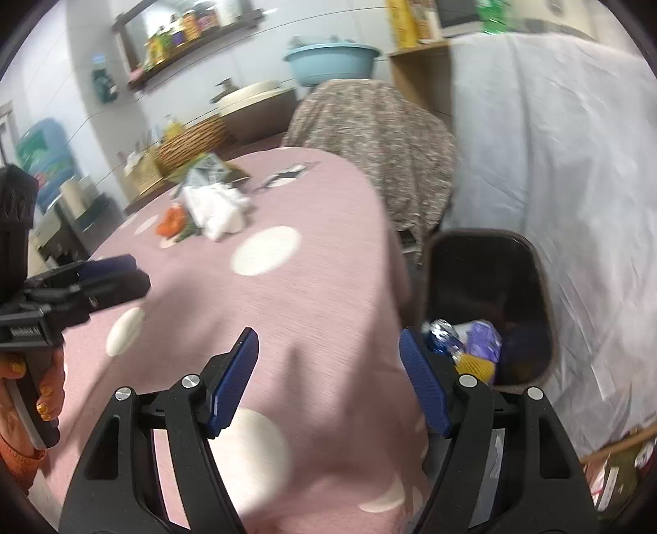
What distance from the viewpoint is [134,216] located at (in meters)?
0.57

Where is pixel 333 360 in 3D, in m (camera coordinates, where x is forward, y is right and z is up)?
(0.139, 0.002, -0.055)

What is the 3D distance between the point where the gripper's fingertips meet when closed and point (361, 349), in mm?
24

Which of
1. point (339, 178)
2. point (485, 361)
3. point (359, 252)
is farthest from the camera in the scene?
point (485, 361)

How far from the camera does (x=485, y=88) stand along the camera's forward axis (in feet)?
1.13

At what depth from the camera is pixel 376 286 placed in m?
0.17

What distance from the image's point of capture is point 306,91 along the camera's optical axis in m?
0.85

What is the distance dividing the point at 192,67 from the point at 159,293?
1244mm

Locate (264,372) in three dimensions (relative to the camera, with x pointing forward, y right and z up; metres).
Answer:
(0.142, -0.040, -0.066)

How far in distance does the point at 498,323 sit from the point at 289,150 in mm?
583

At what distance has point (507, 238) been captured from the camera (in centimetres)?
37.3

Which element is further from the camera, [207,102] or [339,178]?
[207,102]

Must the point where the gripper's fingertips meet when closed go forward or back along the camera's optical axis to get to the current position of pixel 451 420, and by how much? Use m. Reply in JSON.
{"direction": "back", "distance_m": 0.071}

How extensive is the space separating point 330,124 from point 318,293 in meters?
0.68

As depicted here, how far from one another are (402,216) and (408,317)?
2.166 feet

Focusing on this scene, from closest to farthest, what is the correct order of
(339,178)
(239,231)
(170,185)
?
(239,231) → (339,178) → (170,185)

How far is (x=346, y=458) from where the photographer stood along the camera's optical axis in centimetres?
10.3

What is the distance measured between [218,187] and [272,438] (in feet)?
0.92

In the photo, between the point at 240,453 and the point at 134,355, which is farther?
the point at 134,355

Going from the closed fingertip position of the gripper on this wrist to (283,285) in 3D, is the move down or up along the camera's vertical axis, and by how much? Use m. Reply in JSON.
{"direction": "up", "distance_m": 0.021}

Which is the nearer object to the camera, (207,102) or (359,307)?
(359,307)

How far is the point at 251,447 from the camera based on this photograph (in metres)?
0.11

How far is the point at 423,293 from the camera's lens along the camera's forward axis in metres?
0.35

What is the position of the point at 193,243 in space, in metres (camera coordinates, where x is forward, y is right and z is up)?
(0.297, -0.180, 0.028)

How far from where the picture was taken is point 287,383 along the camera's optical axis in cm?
13.4

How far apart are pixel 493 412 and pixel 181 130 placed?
56.63 inches

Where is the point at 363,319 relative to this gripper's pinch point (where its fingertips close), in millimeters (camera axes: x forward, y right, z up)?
(24, 20, 2)
